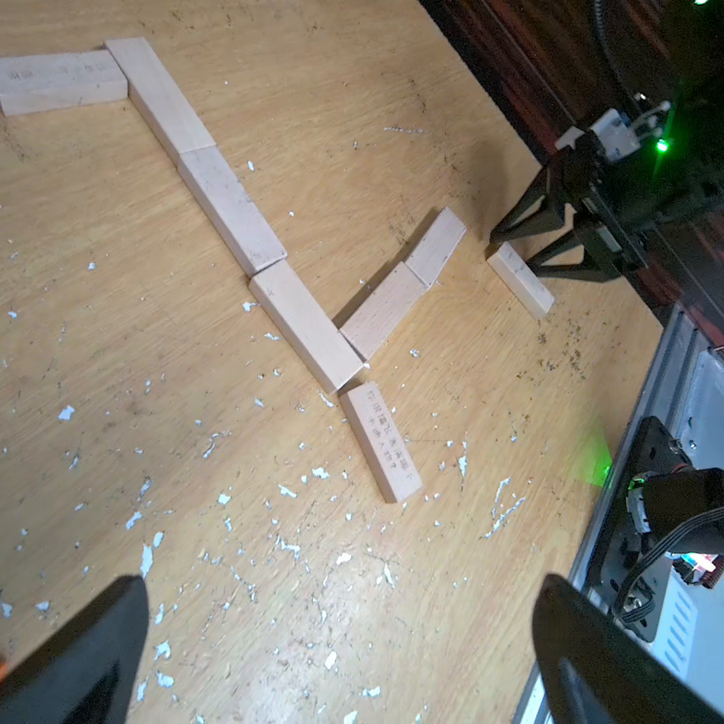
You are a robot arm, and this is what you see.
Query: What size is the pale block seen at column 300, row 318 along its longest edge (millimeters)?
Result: About 90 millimeters, I think.
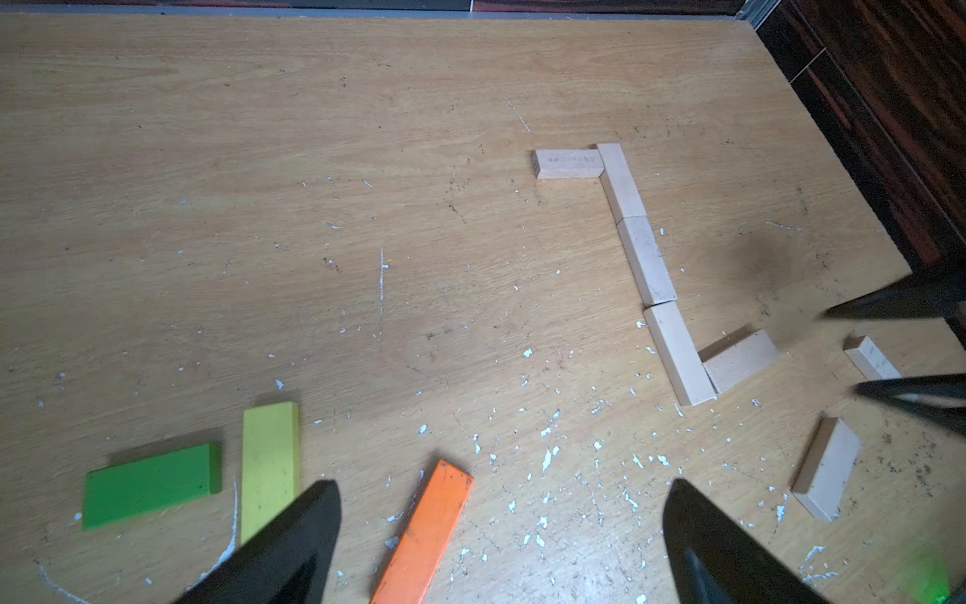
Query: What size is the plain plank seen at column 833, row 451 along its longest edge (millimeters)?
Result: About 93 millimeters, I think.
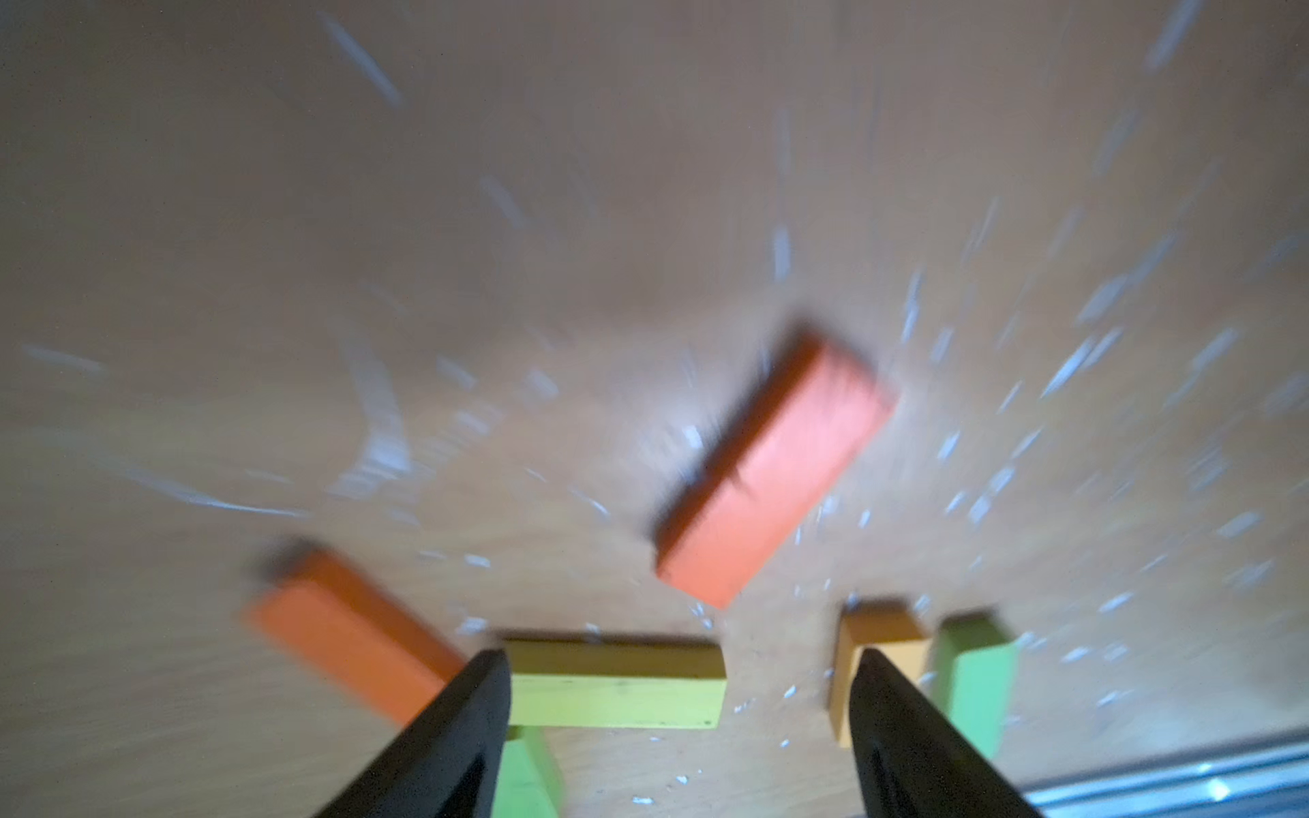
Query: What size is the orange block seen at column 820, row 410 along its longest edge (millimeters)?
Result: About 88 millimeters, I think.
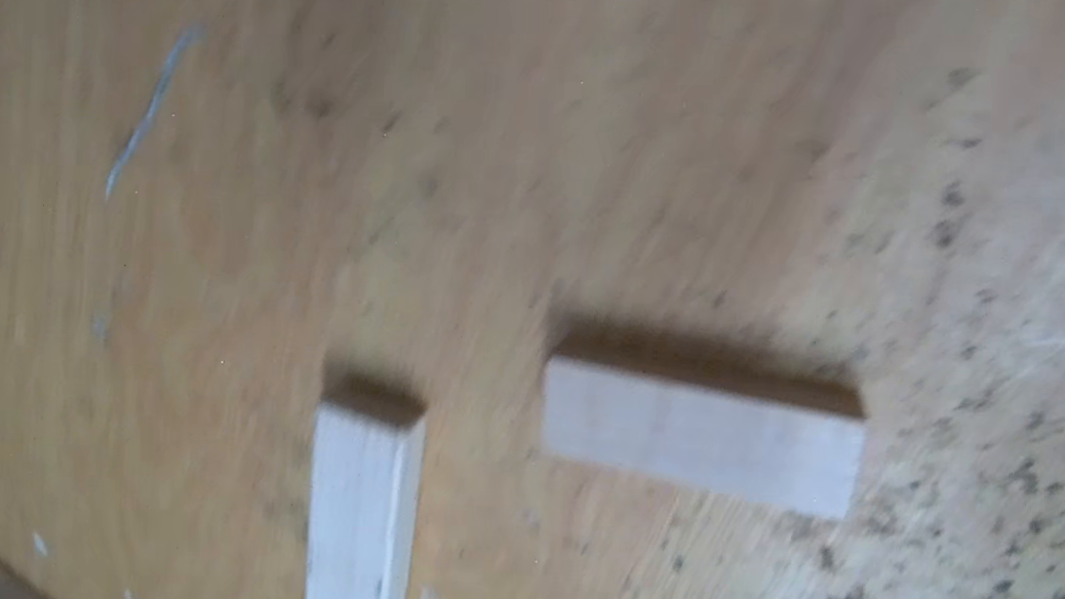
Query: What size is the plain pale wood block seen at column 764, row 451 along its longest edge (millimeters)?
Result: About 71 millimeters, I think.
